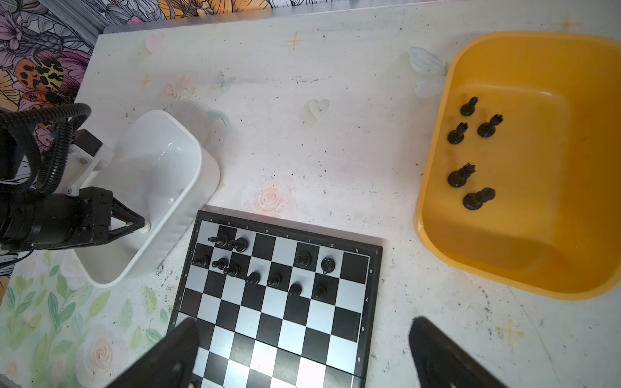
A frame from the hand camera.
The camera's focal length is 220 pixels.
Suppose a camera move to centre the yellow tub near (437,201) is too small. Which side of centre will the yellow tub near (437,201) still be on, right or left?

right

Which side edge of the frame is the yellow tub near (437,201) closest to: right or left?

right

